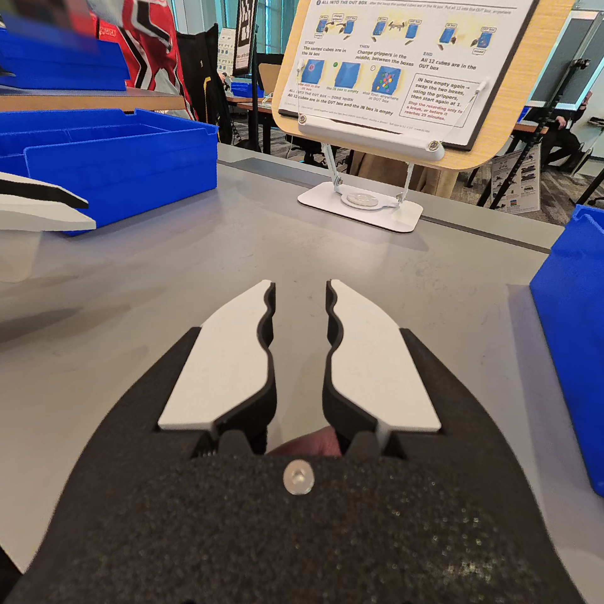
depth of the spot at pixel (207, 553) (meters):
0.040
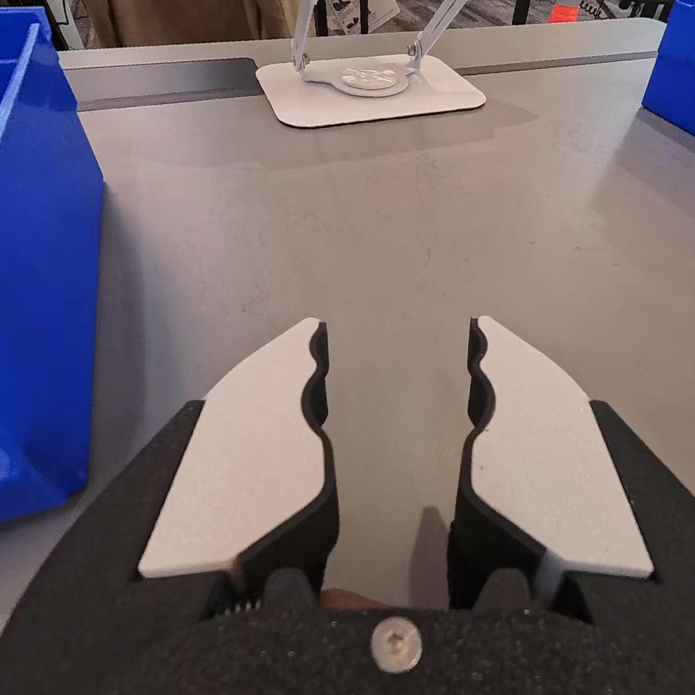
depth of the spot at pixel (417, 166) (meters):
0.361
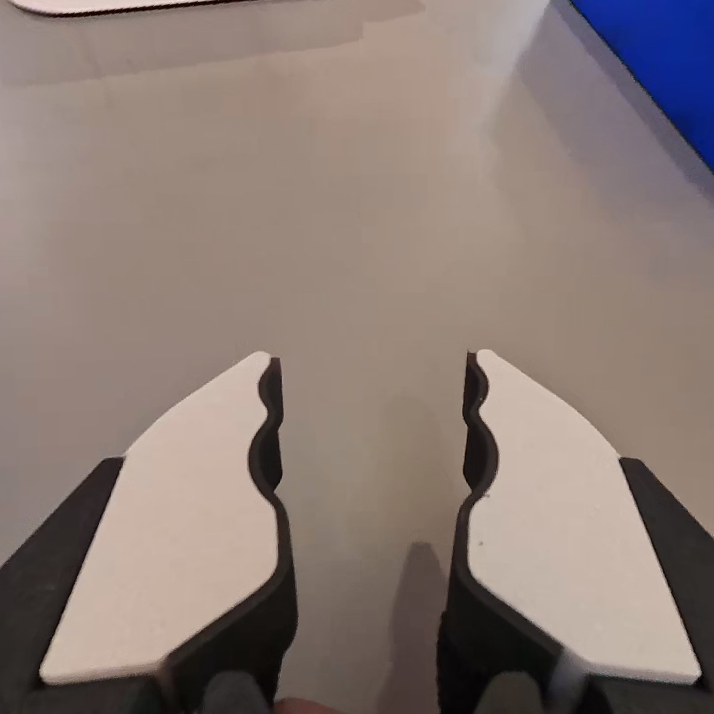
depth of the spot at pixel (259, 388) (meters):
0.110
